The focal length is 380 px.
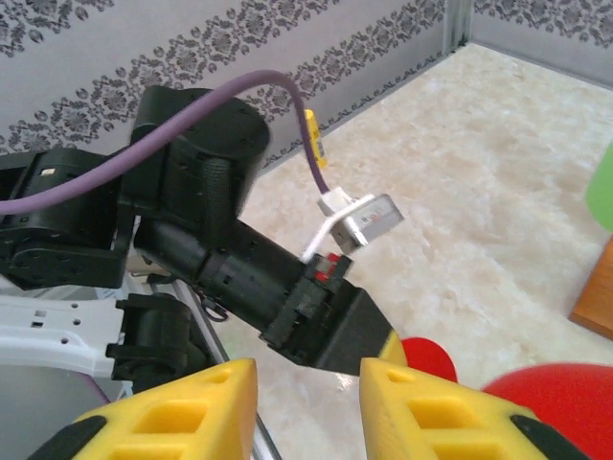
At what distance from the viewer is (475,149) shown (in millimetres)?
583

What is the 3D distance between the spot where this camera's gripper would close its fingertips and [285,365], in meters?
0.379

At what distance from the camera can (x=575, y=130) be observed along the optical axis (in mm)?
558

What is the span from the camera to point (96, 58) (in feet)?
1.612

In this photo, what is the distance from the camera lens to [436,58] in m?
0.830

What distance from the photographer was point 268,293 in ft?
0.776

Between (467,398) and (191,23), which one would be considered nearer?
(467,398)

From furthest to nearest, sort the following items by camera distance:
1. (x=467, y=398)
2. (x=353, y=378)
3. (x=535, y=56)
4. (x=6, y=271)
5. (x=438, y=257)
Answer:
(x=535, y=56) > (x=438, y=257) > (x=353, y=378) > (x=6, y=271) > (x=467, y=398)

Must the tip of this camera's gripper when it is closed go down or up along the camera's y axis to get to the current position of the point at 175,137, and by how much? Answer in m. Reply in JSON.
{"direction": "up", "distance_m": 0.081}

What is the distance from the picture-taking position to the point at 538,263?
1.481 feet

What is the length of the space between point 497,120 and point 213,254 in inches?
22.09

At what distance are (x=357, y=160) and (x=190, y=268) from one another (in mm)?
449

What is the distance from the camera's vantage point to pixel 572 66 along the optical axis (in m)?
0.654

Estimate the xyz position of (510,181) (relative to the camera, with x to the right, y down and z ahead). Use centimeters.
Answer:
(29.0, -7.4, 53.1)

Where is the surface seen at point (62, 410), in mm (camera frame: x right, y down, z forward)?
(-321, 232, 490)

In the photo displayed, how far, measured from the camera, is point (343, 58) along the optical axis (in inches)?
27.69

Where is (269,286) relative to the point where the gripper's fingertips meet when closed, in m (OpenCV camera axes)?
(-0.024, -0.003, 0.144)

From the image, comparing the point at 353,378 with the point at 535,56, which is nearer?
the point at 353,378

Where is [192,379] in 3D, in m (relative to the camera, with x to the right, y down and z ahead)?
(-0.024, 0.030, 0.078)

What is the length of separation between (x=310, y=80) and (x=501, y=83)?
33.9cm

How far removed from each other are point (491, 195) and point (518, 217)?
48 mm

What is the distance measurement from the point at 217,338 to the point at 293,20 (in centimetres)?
50.5

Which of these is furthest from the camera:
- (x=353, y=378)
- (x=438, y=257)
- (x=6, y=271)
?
(x=438, y=257)

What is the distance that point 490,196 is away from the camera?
20.64 inches

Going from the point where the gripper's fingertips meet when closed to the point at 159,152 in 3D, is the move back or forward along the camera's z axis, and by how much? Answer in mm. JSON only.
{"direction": "forward", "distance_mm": 93}

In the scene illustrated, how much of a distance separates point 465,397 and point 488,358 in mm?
386

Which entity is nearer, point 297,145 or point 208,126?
point 208,126
